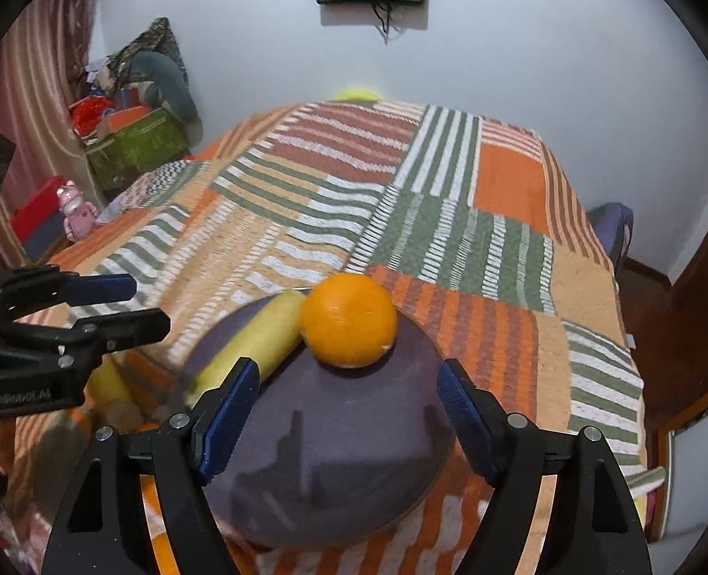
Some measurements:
What is the depth value of the yellow fruit located at (258,341) (cm)? Round it. 18 cm
Which of these two is further from the camera: point (504,204), point (425,524)? point (504,204)
Which is closer to the camera if you compare point (414,430) and point (332,162)? point (414,430)
Camera distance of the orange located at (350,321) (cm)? Round it. 17 cm
What's the z-distance of point (526,124) from the camera (cm)? Round it. 86 cm
need distance the yellow fruit located at (258,341) to point (425,524)
I need it in cm. Round it. 15 cm
What's the camera depth reading for point (470,236) (cm)? Round it. 29 cm
